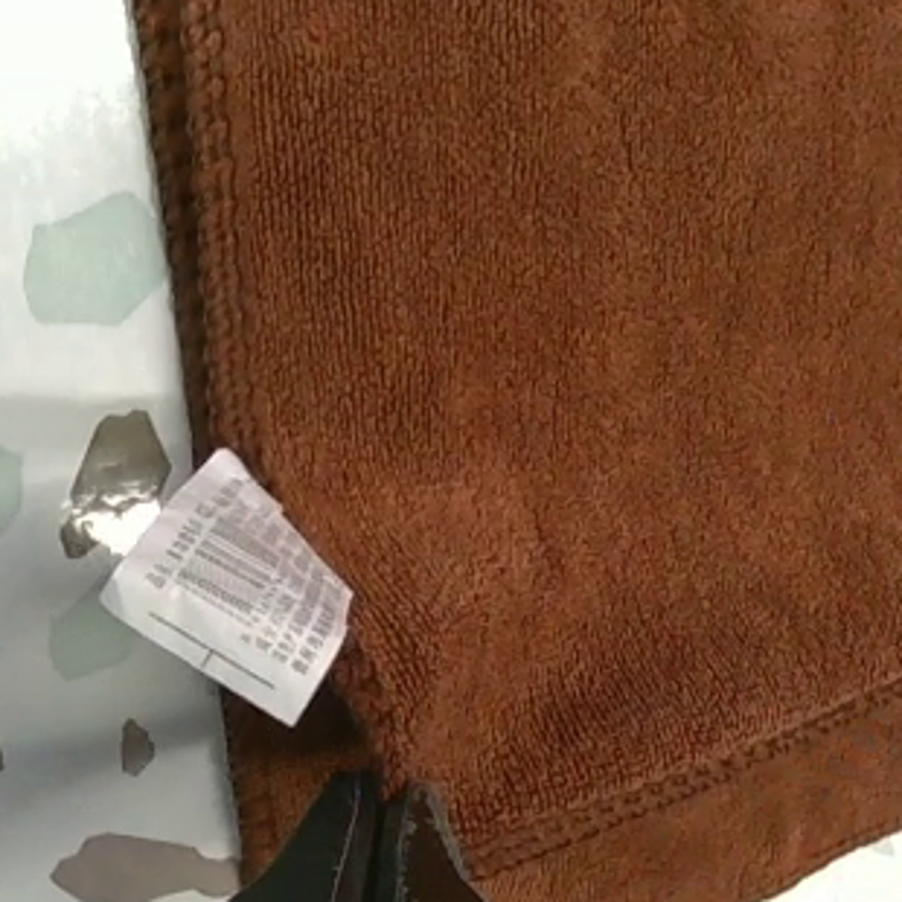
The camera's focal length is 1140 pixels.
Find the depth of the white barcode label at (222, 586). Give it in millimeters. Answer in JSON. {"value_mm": 131}
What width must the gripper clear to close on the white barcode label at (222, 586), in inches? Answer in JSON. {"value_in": 1.0}
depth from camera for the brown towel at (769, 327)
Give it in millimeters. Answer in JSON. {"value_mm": 198}
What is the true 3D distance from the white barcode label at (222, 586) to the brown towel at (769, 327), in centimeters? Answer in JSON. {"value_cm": 11.6}
